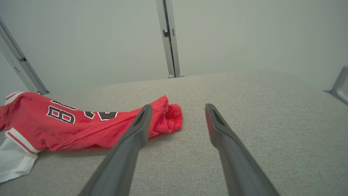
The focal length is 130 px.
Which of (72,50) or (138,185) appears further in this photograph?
(72,50)

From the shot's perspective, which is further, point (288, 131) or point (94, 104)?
point (94, 104)

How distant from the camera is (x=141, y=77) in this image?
2.947ft

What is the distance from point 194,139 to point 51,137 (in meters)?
0.271

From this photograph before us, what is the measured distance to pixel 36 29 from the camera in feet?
2.548

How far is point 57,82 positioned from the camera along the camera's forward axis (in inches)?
37.82

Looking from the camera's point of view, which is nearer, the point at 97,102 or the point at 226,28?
the point at 97,102

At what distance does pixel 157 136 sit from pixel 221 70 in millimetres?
702

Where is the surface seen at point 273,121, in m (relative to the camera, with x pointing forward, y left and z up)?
(0.257, -0.192, -0.048)

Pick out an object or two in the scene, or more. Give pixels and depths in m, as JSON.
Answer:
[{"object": "garment", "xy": [81, 128], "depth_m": 0.248}]

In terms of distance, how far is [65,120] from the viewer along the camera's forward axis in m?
0.275

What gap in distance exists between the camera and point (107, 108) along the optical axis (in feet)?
1.216

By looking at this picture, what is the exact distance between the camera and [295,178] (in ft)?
0.572

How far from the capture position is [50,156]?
25.9cm

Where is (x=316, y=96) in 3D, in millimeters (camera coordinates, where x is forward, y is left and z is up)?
(311, -340, 3)

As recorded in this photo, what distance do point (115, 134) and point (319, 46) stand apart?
1.087 meters

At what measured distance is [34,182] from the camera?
222mm

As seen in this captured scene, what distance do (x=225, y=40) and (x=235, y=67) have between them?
0.572 feet
